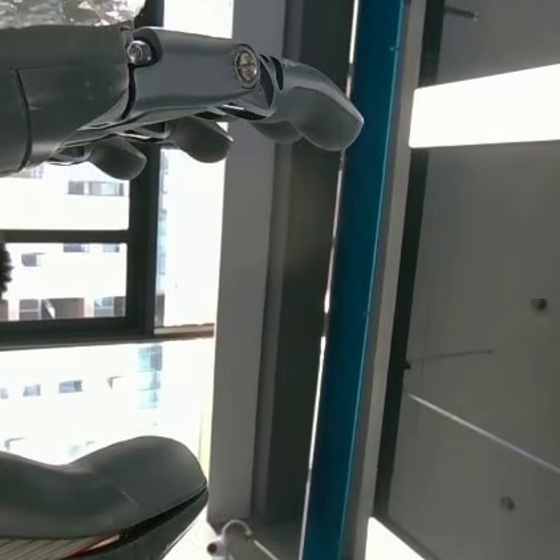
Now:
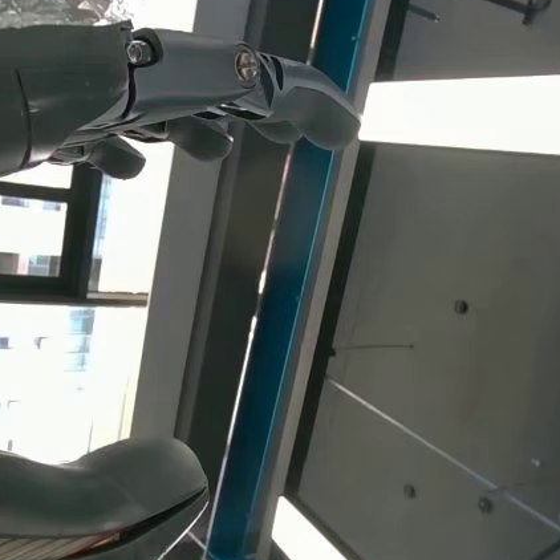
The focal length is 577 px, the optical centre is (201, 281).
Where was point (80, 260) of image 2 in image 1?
[144, 298]
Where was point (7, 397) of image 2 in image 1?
[86, 438]
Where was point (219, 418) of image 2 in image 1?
[298, 442]
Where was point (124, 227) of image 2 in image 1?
[182, 261]
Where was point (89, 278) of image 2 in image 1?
[154, 314]
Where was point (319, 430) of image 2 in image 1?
[402, 447]
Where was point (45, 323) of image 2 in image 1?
[115, 362]
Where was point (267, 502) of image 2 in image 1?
[356, 525]
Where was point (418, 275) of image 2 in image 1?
[488, 277]
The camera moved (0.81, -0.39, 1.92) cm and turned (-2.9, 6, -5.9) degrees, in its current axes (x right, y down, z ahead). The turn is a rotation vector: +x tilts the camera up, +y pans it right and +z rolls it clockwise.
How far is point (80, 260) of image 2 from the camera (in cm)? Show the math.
In image 1: (144, 298)
Lens distortion: small
Without the rotation = (144, 298) rotated by (2.9, -6, 5.9) degrees = (82, 260)
Parallax in x = 82 − 80 = 2 px, too small to triangulate
Estimated depth ≈ 314.9 cm
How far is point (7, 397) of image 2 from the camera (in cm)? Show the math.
In image 1: (86, 438)
Lens distortion: small
Without the rotation = (86, 438) rotated by (2.9, -6, 5.9) degrees = (9, 395)
Parallax in x = 9 − 7 = 2 px, too small to triangulate
Estimated depth ≈ 331.0 cm
